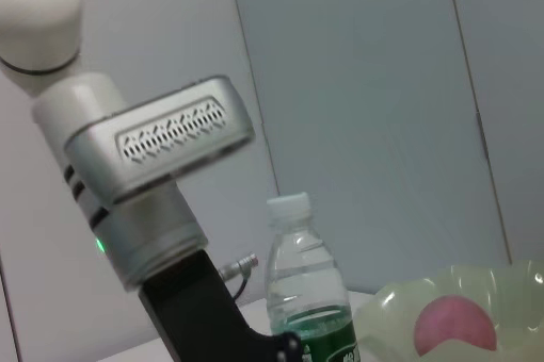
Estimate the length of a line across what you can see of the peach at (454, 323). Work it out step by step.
Physical size ~ 6.4 cm
Opposite edges: (414, 327), (491, 321)
Apparent size = sqrt((491 - 414)**2 + (327 - 321)**2) = 77 px
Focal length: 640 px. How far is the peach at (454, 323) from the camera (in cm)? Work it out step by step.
Distance from the camera = focal length * physical size / apparent size = 640 * 6.4 / 77 = 53.2 cm
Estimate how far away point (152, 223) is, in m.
0.403
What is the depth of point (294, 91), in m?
0.906
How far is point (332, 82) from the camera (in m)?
0.839
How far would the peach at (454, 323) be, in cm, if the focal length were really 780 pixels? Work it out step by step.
Distance from the camera = focal length * physical size / apparent size = 780 * 6.4 / 77 = 64.8 cm
